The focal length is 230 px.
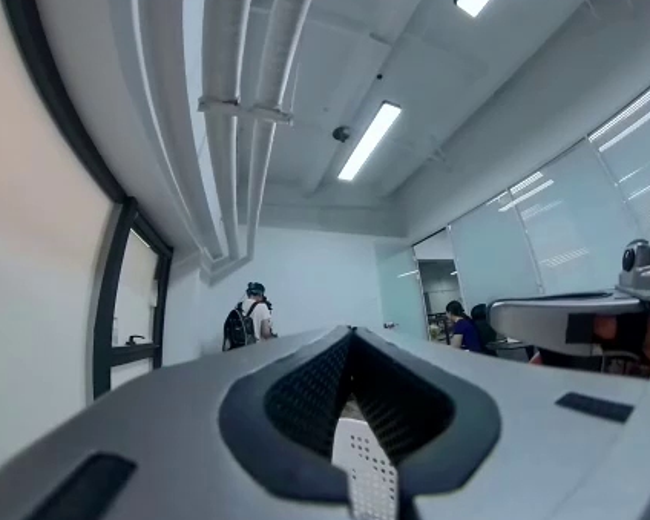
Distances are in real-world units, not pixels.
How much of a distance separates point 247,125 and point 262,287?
1825mm

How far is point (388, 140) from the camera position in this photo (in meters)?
2.81

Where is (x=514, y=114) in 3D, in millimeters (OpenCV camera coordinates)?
(2261, -1678, 1876)

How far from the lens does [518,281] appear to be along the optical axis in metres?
2.16

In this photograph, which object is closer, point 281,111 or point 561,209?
point 281,111

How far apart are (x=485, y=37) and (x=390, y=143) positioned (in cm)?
178.3

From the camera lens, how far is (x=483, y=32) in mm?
1243

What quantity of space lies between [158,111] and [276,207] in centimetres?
269.6

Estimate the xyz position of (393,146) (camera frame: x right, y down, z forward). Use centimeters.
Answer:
(96.0, -160.5, 292.9)

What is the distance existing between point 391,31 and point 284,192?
2708 millimetres

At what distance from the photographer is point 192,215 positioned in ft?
5.79

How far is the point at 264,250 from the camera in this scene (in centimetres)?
326.3

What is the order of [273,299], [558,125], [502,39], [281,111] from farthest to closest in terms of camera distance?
[273,299] → [558,125] → [502,39] → [281,111]

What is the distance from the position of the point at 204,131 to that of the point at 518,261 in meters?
3.20

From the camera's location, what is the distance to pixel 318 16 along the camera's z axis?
1.21 meters

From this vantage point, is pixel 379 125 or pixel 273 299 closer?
pixel 379 125

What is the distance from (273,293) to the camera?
3.13 meters

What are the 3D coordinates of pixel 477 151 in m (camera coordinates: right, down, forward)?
(2.026, -1.402, 2.454)

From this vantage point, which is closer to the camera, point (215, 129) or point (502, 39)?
point (215, 129)

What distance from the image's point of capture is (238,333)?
205.0 cm

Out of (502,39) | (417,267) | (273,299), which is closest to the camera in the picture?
(502,39)

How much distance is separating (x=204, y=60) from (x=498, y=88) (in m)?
3.34

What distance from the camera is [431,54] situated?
1.58 meters
